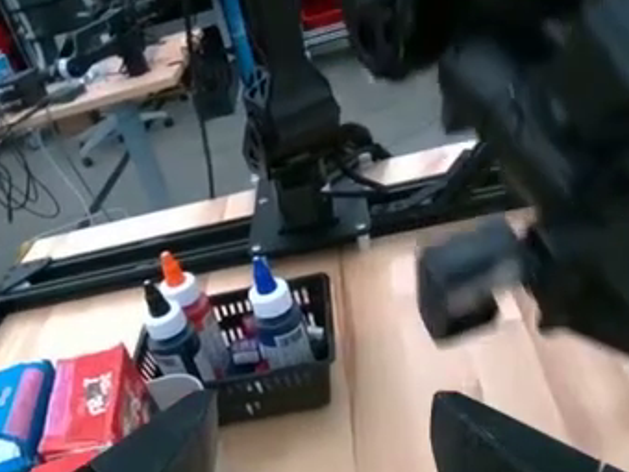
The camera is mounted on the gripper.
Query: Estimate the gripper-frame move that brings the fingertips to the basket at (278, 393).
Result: 0.7 centimeters left, 14.0 centimeters down, 28.6 centimeters forward.
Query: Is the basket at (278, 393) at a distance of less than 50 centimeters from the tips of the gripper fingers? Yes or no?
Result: Yes.
